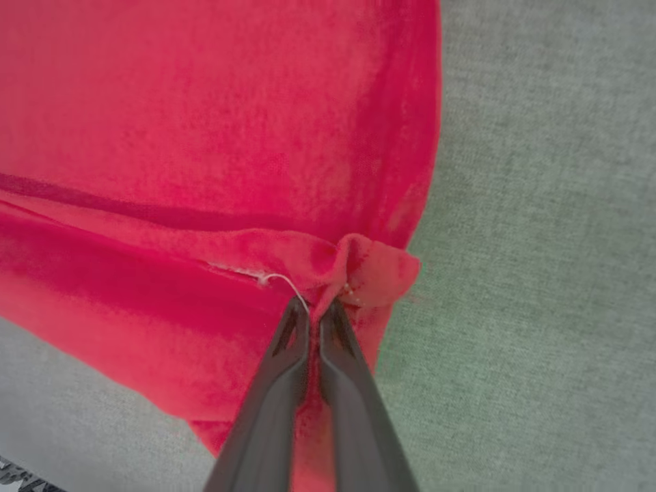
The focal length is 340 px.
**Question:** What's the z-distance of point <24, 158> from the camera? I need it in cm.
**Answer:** 14.7 cm

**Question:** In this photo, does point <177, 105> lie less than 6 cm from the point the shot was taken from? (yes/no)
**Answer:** No

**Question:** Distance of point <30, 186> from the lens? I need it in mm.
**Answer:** 149 mm

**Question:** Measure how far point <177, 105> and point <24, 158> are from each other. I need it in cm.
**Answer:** 8.7 cm

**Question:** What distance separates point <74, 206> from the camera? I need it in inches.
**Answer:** 5.7 in

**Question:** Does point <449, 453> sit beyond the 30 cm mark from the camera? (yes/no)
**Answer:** No

